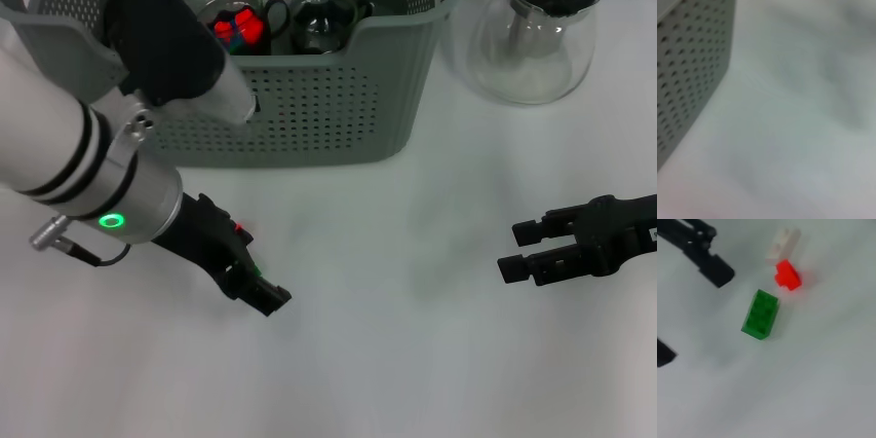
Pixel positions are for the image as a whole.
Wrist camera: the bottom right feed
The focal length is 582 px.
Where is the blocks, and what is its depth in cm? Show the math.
Pixel: (761, 314)
Endpoints: (749, 310), (774, 320)
Size in pixels = √((774 - 749)² + (320 - 310)²) = 27 px
Actual size ≈ 1.8 cm
Depth = focal length × actual size / size in pixels = 582 × 1.8 / 27 = 38.8 cm
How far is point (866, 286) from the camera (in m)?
0.38
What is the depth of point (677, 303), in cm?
47.7
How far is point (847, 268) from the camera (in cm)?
39.7
